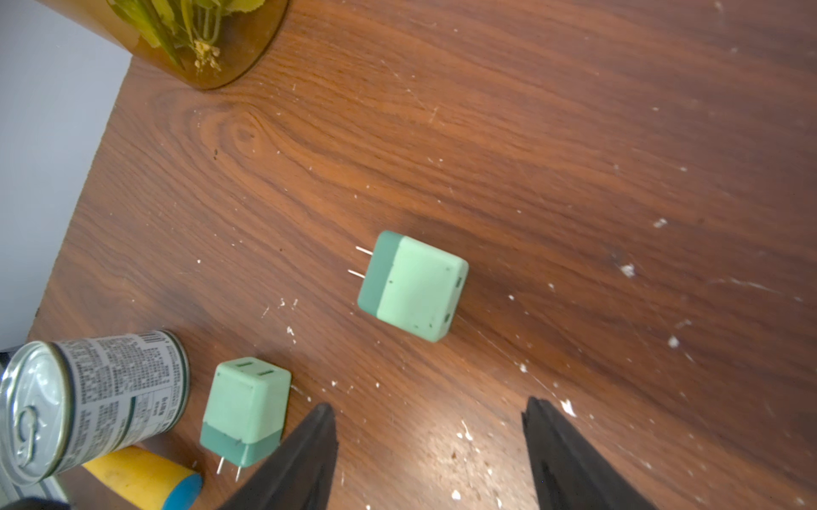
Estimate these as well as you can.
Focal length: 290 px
tool tip to the teal plug at [242, 427]:
13 cm
